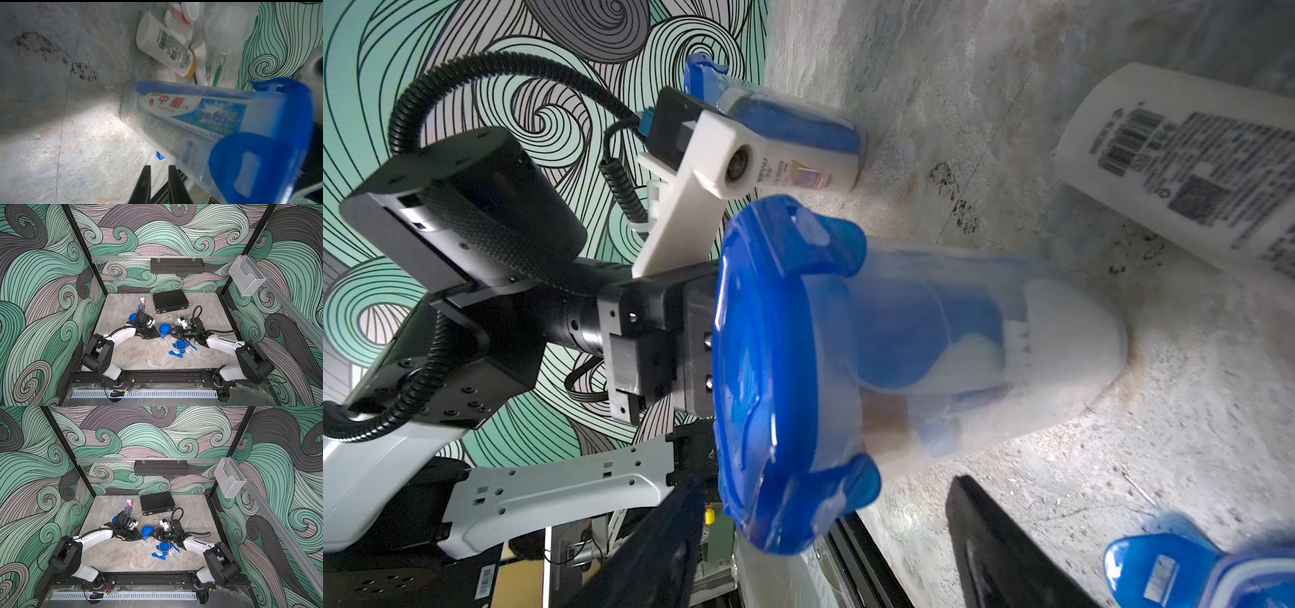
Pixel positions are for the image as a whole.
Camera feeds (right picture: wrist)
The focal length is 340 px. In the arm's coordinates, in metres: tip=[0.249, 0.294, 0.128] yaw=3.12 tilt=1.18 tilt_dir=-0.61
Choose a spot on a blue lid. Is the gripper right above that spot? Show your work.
Blue lid: at (770, 369)
Where the gripper would land: (1079, 435)
Gap right in the image ≈ 0.019 m (measured parallel to the ground, though from here the point appears left of the landing spot)
Gap up in the image ≈ 0.035 m
Image right, in the arm's axes = (cos(yaw), sin(yaw)) = (cos(3.12), sin(3.12)) = (-1.000, 0.022)
Image up, in the arm's axes = (-sin(yaw), cos(yaw)) = (-0.022, -1.000)
Move = gap right · image right + gap up · image up = 0.019 · (-1.000, 0.022) + 0.035 · (-0.022, -1.000) = (-0.020, -0.035) m
Goal = tip + move = (0.249, 0.294) + (-0.020, -0.035) = (0.229, 0.259) m
Length of the move = √((-0.020)² + (-0.035)²) = 0.040 m
Lined up (within 0.02 m)? 0.040 ≥ 0.02, so no
